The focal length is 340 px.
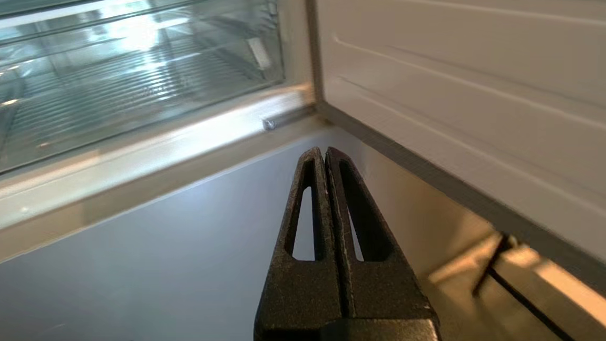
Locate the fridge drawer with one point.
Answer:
(115,94)

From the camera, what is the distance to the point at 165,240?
47.2 cm

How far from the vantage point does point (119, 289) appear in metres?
0.470

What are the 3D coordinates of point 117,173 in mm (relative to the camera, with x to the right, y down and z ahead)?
(-256, 4, 460)

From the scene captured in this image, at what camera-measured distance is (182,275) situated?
517 mm

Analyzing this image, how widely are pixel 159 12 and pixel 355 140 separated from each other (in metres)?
0.354

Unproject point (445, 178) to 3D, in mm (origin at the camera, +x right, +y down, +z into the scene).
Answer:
(130, 8, 313)

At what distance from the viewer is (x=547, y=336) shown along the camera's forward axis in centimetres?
104.5

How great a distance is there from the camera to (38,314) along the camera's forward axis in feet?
1.398

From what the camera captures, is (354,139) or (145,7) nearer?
(145,7)

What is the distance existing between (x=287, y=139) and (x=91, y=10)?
289 mm

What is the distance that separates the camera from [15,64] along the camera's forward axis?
0.378 metres

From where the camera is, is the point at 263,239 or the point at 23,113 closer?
the point at 23,113

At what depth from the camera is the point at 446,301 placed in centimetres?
114.1

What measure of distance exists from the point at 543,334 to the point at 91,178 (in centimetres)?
128.2

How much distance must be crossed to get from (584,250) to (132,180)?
48.4 centimetres

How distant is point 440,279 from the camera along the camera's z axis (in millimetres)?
1207

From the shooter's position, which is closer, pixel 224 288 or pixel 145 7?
pixel 145 7
